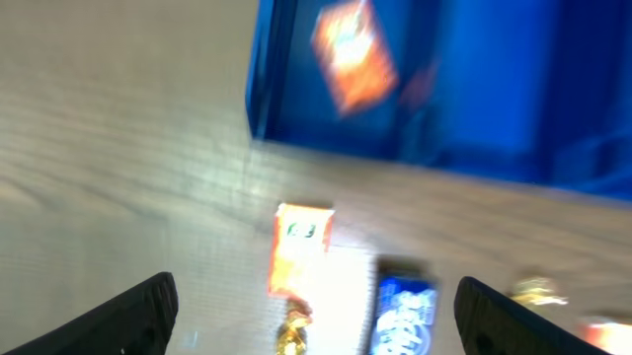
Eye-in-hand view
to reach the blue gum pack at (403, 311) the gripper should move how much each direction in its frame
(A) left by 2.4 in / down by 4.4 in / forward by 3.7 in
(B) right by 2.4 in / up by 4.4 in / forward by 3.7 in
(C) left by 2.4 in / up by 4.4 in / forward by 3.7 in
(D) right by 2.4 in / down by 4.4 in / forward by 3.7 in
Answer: (D)
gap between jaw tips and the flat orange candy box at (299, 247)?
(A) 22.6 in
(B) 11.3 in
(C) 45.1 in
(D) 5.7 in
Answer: (D)
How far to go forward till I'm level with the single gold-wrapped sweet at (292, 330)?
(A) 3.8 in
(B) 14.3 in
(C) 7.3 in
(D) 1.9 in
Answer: (A)
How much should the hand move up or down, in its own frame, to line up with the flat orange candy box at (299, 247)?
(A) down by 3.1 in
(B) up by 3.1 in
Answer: (A)
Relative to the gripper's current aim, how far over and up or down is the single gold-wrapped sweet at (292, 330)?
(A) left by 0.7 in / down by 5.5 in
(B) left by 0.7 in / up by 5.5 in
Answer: (A)
